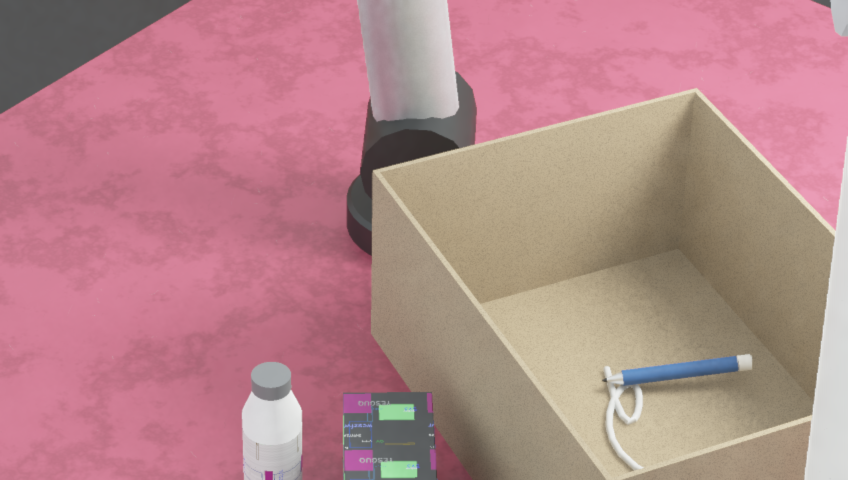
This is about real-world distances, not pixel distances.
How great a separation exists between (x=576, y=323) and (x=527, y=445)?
0.294 m

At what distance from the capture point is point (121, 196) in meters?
2.265

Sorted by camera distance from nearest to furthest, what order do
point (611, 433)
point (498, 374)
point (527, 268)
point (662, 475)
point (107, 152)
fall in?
point (662, 475)
point (498, 374)
point (611, 433)
point (527, 268)
point (107, 152)

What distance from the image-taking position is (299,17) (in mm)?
2509

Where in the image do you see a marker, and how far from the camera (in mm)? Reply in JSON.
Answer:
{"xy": [682, 370], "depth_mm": 2052}

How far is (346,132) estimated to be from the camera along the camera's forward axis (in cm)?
235.2

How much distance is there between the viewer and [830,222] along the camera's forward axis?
225.6 cm

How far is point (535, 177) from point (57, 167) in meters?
0.476

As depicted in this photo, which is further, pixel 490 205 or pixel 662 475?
pixel 490 205

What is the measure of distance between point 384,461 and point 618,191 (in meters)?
0.386

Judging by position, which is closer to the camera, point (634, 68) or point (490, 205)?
point (490, 205)

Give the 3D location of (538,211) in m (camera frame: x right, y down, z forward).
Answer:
(0.097, -0.024, 2.115)

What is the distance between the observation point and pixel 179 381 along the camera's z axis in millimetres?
2064

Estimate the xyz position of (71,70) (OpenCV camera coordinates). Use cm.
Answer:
(-49.8, -24.0, 354.5)

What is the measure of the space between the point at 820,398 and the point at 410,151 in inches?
26.20

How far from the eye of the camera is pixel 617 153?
2.116 meters

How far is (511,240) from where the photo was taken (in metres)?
2.121

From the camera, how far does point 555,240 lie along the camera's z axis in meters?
2.144
